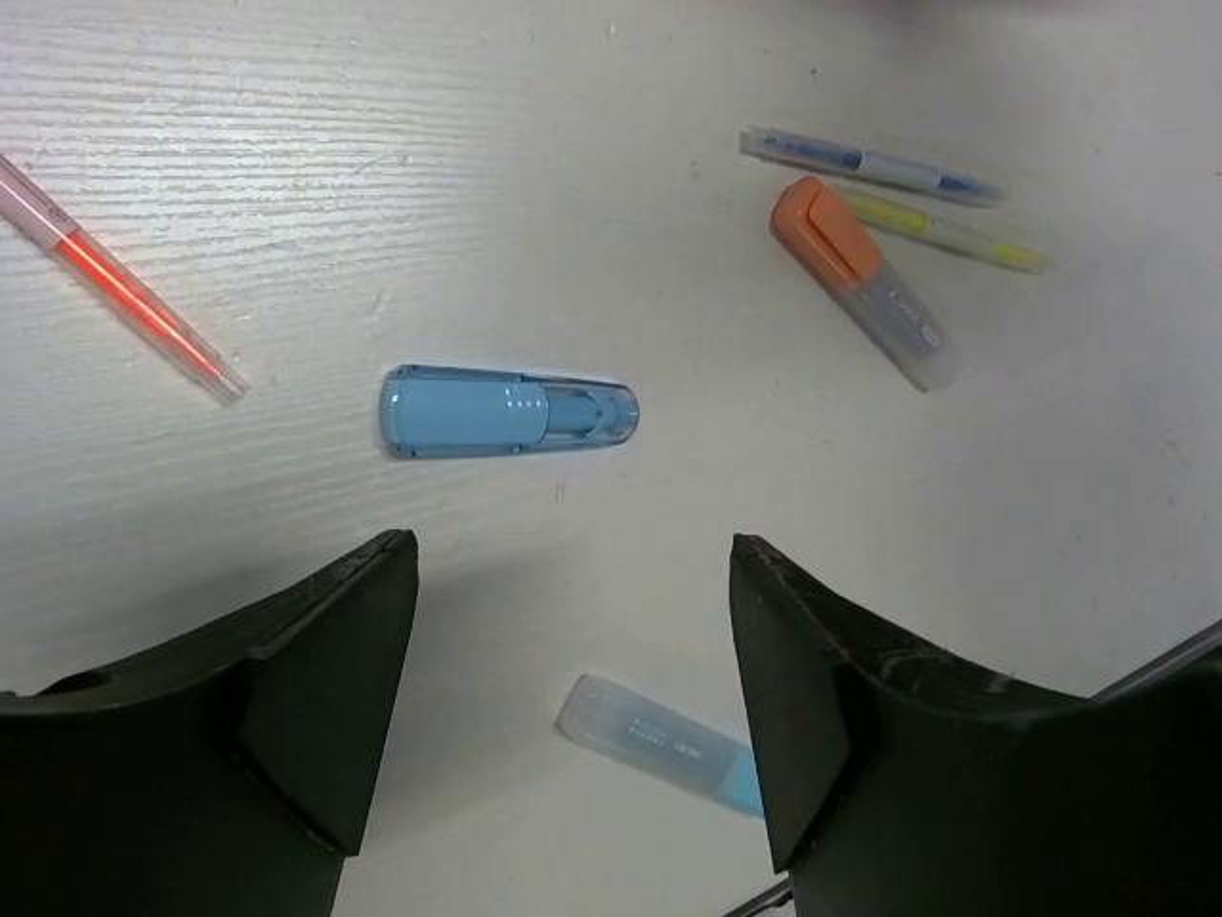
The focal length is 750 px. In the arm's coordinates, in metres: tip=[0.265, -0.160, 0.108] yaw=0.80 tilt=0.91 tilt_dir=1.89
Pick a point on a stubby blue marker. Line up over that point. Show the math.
Stubby blue marker: at (443, 411)
Where the gripper would land: (421, 490)
Offset right in the image ≈ 0.003 m
Offset up in the image ≈ 0.025 m
Image right, in the arm's axes = (cos(yaw), sin(yaw)) = (cos(0.80), sin(0.80)) = (0.697, 0.717)
Image up, in the arm's axes = (-sin(yaw), cos(yaw)) = (-0.717, 0.697)
Move = offset right * image right + offset up * image up = 0.003 * (0.697, 0.717) + 0.025 * (-0.717, 0.697) = (-0.016, 0.020) m
Goal = tip + move = (0.265, -0.160) + (-0.016, 0.020) = (0.249, -0.140) m
Length of the move = sqrt((-0.016)^2 + 0.020^2) = 0.026 m
Lined up before the move (within 0.02 m)? 0.026 >= 0.02, so no
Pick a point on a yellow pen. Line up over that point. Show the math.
Yellow pen: at (875, 211)
Where the gripper would land: (421, 490)
Offset right in the image ≈ 0.185 m
Offset up in the image ≈ 0.103 m
Image right, in the arm's axes = (cos(yaw), sin(yaw)) = (cos(0.80), sin(0.80)) = (0.697, 0.717)
Image up, in the arm's axes = (-sin(yaw), cos(yaw)) = (-0.717, 0.697)
Move = offset right * image right + offset up * image up = 0.185 * (0.697, 0.717) + 0.103 * (-0.717, 0.697) = (0.055, 0.204) m
Goal = tip + move = (0.265, -0.160) + (0.055, 0.204) = (0.320, 0.044) m
Length of the move = sqrt(0.055^2 + 0.204^2) = 0.211 m
Lined up before the move (within 0.02 m)? 0.211 >= 0.02, so no
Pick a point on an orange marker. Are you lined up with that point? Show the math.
Orange marker: at (816, 224)
Where the gripper would land: (421, 490)
Offset right in the image ≈ 0.143 m
Offset up in the image ≈ 0.091 m
Image right, in the arm's axes = (cos(yaw), sin(yaw)) = (cos(0.80), sin(0.80)) = (0.697, 0.717)
Image up, in the arm's axes = (-sin(yaw), cos(yaw)) = (-0.717, 0.697)
Move = offset right * image right + offset up * image up = 0.143 * (0.697, 0.717) + 0.091 * (-0.717, 0.697) = (0.034, 0.166) m
Goal = tip + move = (0.265, -0.160) + (0.034, 0.166) = (0.299, 0.006) m
Length of the move = sqrt(0.034^2 + 0.166^2) = 0.169 m
Lined up (within 0.02 m)? 0.169 >= 0.02, so no
